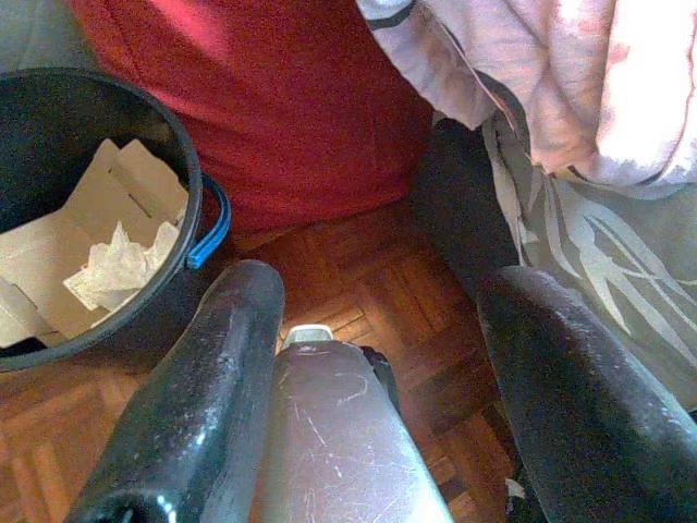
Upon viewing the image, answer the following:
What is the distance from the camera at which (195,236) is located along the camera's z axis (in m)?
0.386

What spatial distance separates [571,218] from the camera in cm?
37.2

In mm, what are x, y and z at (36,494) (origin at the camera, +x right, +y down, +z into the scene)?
(-389, 292, 552)

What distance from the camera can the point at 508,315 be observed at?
0.087 meters

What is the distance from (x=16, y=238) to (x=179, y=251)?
0.277 meters

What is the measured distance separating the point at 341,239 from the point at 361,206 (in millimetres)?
60

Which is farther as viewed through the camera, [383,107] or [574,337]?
[383,107]

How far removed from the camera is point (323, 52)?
1.464 ft

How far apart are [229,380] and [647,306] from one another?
1.265ft

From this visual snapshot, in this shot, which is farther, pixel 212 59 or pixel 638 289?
pixel 212 59

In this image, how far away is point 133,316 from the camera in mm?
347

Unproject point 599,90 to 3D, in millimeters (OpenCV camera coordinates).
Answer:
(168, -114, 285)

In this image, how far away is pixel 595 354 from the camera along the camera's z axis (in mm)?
64

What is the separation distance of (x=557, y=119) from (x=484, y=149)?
16.8 cm

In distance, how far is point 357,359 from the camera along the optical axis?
8.89 inches

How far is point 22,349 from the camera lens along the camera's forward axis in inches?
17.13

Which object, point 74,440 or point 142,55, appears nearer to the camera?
point 142,55

